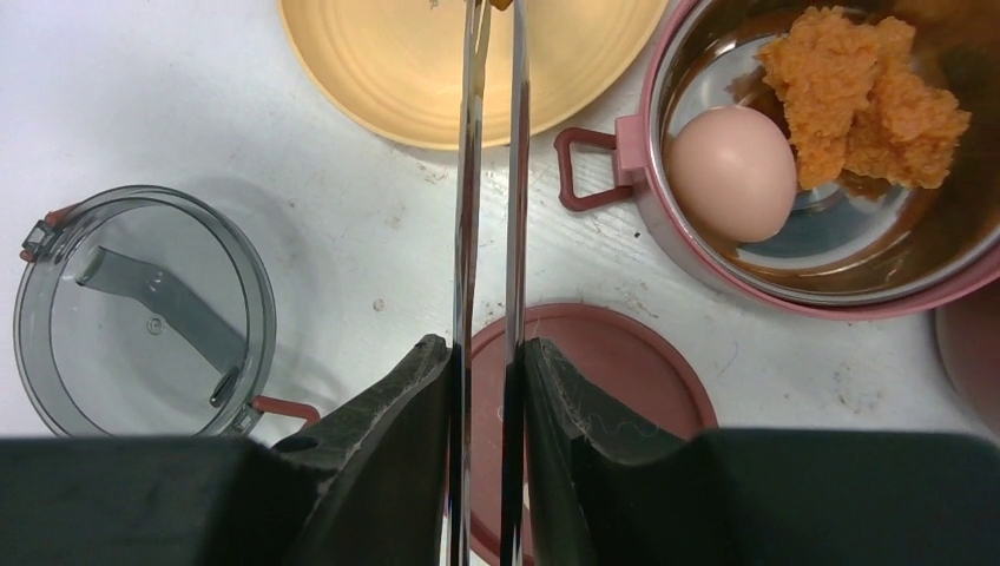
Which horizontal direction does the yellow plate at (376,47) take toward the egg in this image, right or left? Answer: right
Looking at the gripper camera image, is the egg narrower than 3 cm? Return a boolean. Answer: false
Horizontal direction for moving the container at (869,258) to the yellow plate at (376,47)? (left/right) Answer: left
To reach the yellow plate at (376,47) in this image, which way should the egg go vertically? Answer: up
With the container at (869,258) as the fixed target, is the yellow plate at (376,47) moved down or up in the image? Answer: down
